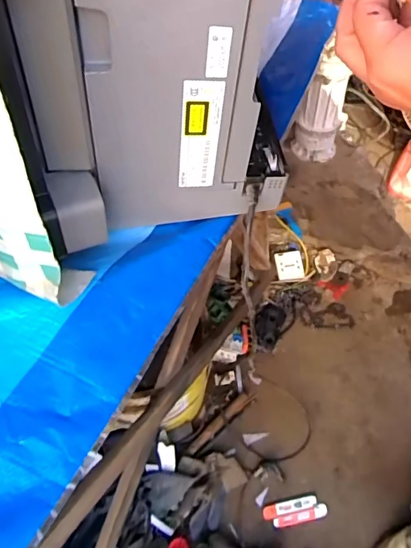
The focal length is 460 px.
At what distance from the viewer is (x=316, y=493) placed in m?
1.047

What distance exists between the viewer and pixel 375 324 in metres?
1.271

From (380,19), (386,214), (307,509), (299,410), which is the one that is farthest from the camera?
(386,214)

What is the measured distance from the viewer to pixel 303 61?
22.62 inches

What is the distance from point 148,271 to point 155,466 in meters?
0.722

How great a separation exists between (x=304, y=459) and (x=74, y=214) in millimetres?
930

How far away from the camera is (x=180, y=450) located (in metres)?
1.095

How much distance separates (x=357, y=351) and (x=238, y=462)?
0.432m

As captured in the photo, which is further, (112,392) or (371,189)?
(371,189)

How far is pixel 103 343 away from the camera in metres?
0.384

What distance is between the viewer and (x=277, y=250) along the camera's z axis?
1355 millimetres

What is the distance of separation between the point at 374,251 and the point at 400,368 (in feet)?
1.144

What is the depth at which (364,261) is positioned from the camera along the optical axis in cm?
136.3

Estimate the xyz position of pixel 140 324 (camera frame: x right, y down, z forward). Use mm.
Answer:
(-51, 39, 396)

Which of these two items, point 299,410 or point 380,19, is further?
point 299,410

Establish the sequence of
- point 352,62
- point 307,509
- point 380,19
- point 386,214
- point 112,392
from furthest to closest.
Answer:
point 386,214 → point 307,509 → point 112,392 → point 352,62 → point 380,19

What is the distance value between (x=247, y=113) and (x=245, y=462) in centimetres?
93.5

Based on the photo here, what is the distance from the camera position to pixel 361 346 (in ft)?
4.171

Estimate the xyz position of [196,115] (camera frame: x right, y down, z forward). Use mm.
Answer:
(-6, -124, 347)

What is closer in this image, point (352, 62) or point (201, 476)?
point (352, 62)

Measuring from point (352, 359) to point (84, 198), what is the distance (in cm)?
102.2

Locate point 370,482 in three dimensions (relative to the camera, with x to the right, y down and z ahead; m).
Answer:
(0.414, 0.510, 1.143)

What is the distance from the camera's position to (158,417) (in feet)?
2.360
